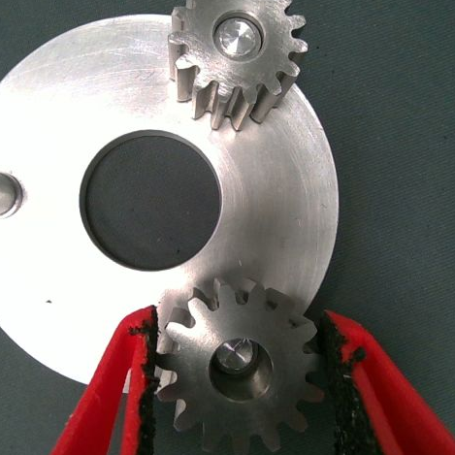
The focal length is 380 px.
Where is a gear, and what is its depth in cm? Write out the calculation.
Location: (242, 363)
Edges: (164, 369), (315, 369)
Size in pixels = 315 - 164 = 151 px
True size ≈ 3.5 cm
Depth = focal length × true size / size in pixels = 380 × 3.5 / 151 = 8.8 cm
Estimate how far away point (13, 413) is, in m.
0.13
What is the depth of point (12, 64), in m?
0.14
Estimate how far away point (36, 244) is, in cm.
12.9
